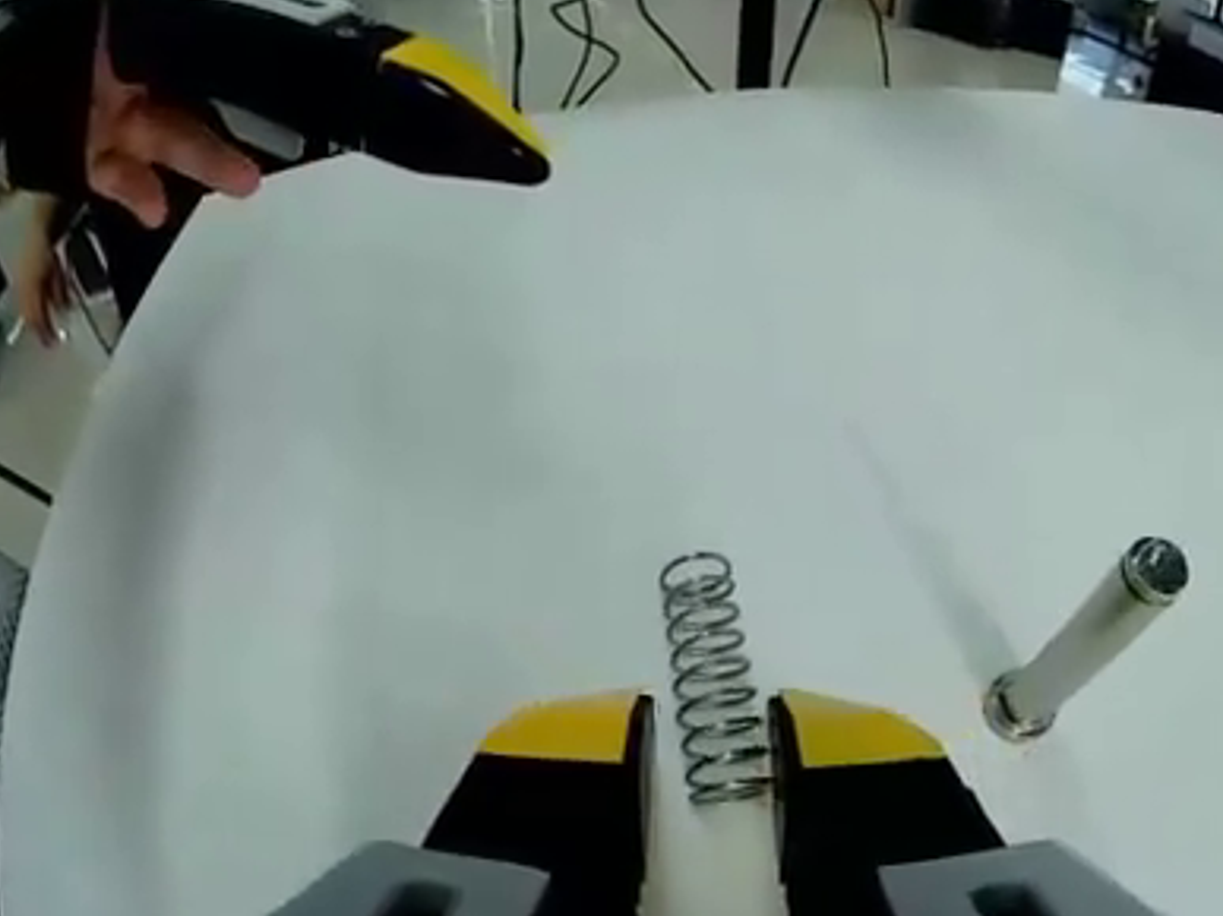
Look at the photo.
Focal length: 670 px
Prompt: To grasp the spring at (715, 712), what opening width is needed? A rough figure will do.
Response: 16 mm.

Prompt: In this picture, how far from the camera is the spring at (715, 712)? A rough figure will do.
Response: 125 mm.

Prompt: How far is the spring at (715, 712) to the metal pin at (1025, 699)? A rough figure will do.
Response: 63 mm.

Prompt: distance camera the metal pin at (1025, 699)
A rough figure will do.
Response: 115 mm.

